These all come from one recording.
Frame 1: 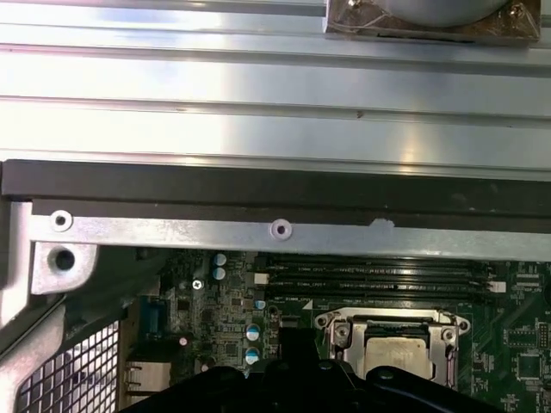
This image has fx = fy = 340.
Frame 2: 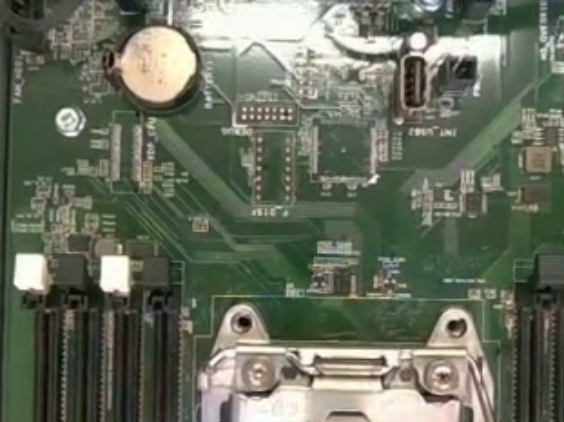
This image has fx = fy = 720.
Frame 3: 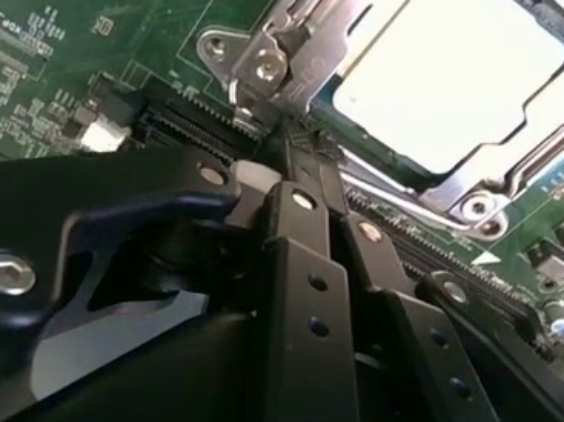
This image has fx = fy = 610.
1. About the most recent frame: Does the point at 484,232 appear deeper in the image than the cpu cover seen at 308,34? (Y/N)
Y
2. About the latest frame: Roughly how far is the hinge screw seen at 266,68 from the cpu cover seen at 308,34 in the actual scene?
1.3 cm
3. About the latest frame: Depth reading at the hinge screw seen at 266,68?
14.6 cm
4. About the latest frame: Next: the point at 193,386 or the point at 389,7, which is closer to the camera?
The point at 193,386
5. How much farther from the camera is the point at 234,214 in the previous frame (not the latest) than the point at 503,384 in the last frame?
8.6 cm
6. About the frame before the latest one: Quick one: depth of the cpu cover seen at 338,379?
17.9 cm
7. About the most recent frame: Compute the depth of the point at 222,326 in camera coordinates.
8.5 cm
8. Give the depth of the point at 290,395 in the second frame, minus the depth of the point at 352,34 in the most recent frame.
4.0 cm
